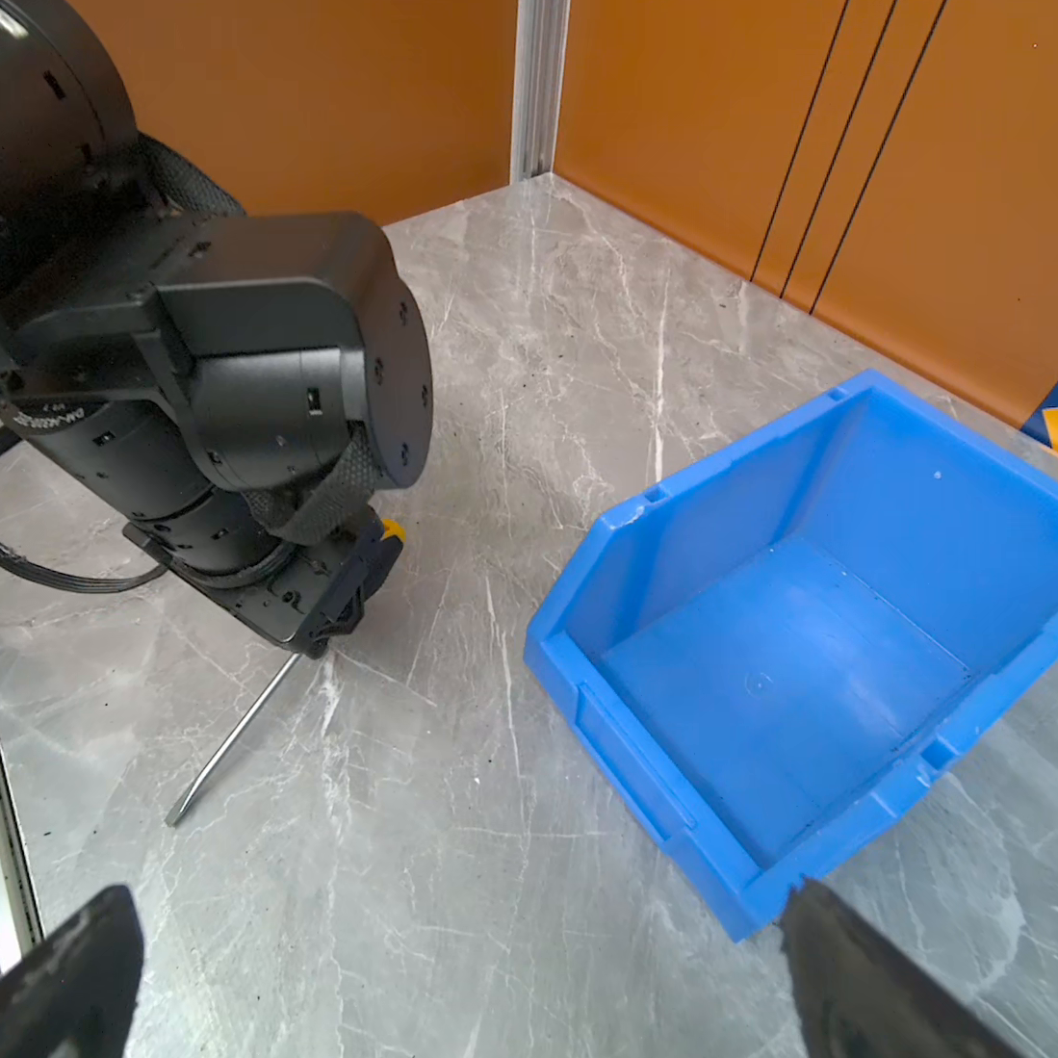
Which side should I shove the long thin silver shaft from, right or left, so it slides out of the frame across the more distant side edge?
Answer:
Left.
Would turning the camera to the right make the long thin silver shaft drift toward the edge of the frame?
Answer:
Yes.
Someone sharing the camera's viewpoint is told to glance toward the blue bin at (801,619). With 12 o'clock straight ahead, should they glance nearer 3 o'clock or 9 o'clock?
Answer:
3 o'clock.
If a pan meant to centre the blue bin at (801,619) went the right way but far too far, which edge of the view would the blue bin at (801,619) drift toward, left or right?
Answer:
Left.
